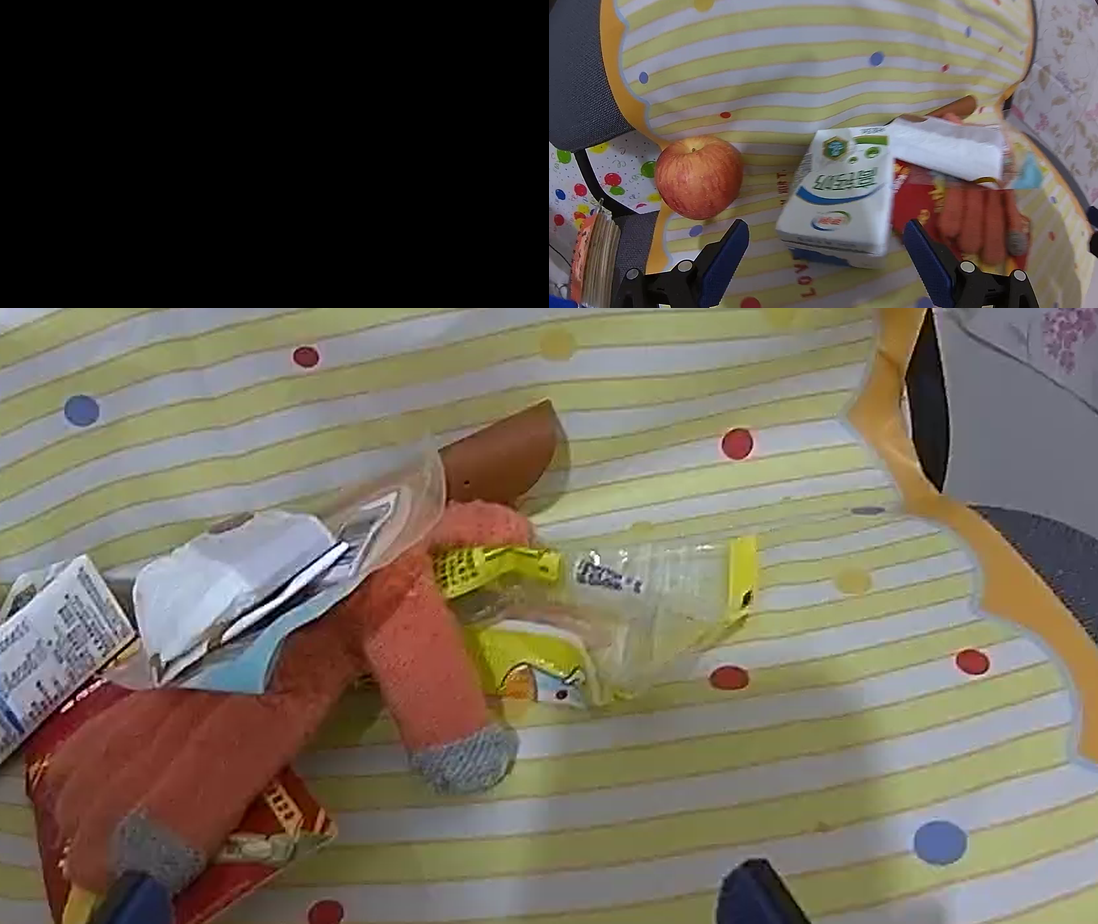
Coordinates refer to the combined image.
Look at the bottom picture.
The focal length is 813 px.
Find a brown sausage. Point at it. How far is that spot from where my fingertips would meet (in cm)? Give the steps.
Where the fingertips would meet: at (447, 896), depth ≈ 12.9 cm
Brown sausage: at (509, 444), depth ≈ 30.8 cm
Forward = object depth - fingertip depth = 30.8 - 12.9 = 17.9 cm
Right of the fingertips ≈ 2.6 cm
Down from the fingertips ≈ -12.6 cm
Distance = √(forward² + right² + down²) = √(17.9² + 2.6² + (-12.6)²) = 22.0 cm
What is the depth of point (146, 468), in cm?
31.6
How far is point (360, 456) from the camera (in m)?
0.322
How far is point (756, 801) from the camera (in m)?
0.207
